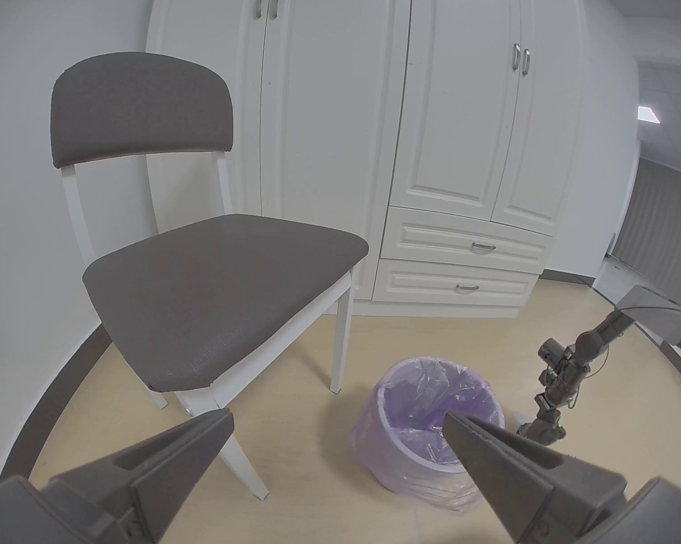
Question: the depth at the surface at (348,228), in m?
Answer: roughly 0.772m

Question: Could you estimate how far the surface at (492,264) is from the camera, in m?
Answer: roughly 0.846m

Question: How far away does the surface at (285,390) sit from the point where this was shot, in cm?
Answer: roughly 58.3cm

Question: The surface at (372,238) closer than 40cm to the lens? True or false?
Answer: false

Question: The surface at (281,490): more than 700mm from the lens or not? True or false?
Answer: false

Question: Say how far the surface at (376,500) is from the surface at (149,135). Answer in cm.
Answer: roughly 84.8cm

